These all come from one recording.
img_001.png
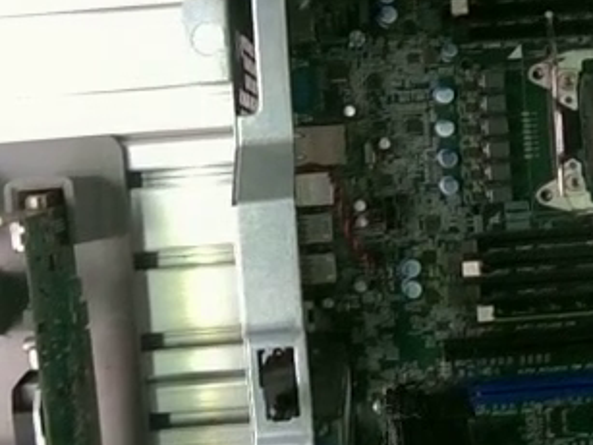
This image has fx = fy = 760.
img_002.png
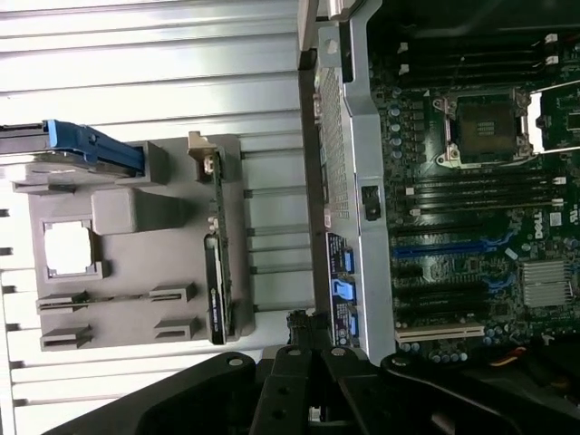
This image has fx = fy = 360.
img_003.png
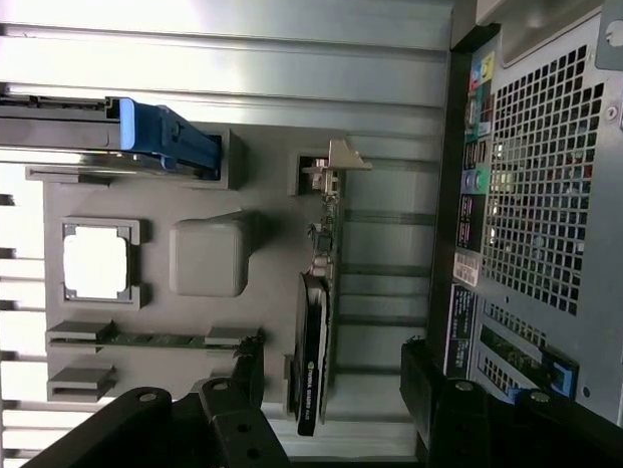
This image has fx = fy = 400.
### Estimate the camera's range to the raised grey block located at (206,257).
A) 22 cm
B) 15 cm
B

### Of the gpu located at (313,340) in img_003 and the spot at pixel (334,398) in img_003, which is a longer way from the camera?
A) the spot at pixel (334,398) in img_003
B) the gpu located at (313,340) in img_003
A

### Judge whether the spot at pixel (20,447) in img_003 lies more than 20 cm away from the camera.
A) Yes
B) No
A

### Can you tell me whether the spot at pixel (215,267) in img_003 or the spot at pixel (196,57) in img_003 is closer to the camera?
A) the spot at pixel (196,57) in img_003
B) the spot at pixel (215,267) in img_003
B

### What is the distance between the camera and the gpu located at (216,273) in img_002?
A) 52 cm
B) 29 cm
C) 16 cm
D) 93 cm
B

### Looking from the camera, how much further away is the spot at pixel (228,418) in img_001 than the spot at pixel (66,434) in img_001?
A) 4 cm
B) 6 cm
B

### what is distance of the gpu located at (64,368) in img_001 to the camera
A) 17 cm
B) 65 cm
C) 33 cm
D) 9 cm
C

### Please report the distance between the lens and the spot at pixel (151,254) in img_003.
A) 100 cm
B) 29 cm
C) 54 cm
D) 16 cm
B

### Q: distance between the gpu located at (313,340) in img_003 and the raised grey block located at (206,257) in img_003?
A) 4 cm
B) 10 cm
B

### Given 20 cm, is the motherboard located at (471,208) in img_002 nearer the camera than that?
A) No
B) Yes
A

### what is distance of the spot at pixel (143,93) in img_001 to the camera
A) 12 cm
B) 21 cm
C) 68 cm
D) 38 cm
D

